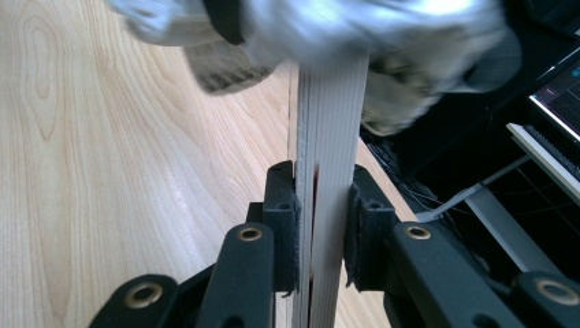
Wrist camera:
Q1. Which object lies further away from the lens, the surface at 183,142 or the surface at 521,32?
A1. The surface at 521,32.

Q2. Tell me how far into the scene the surface at 353,294 sits, measured from the camera. Use centimetres.
A2. 32 cm.

Q3. Looking at this photo, is the surface at 527,246 farther from the camera than the surface at 452,235?
A3. No.

Q4. Can you tell how far the surface at 450,145 is from the camera (centimetres)?
A4. 148 cm.

Q5. Checking: how far is the surface at 229,108 from my camera right now (centimetres)?
A5. 40 cm.

